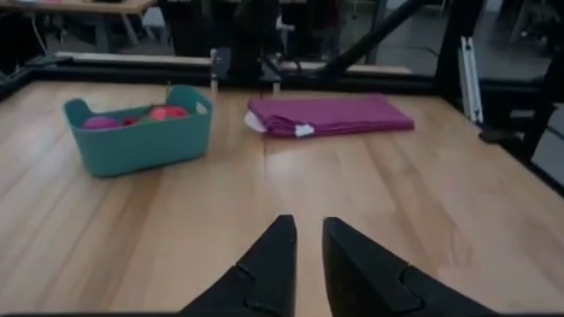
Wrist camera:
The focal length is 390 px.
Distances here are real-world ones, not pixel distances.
The spot at pixel [104, 277] lies at a distance from the spot at pixel [3, 236] of about 4.2in.
Comparing the spot at pixel [57, 286] with the spot at pixel [480, 228], the nearer to the camera is the spot at pixel [57, 286].
The depth of the spot at pixel [3, 236] is 12.4in.
Of the two, the spot at pixel [497, 46] and the spot at pixel [230, 262], the one nearest the camera is the spot at pixel [230, 262].
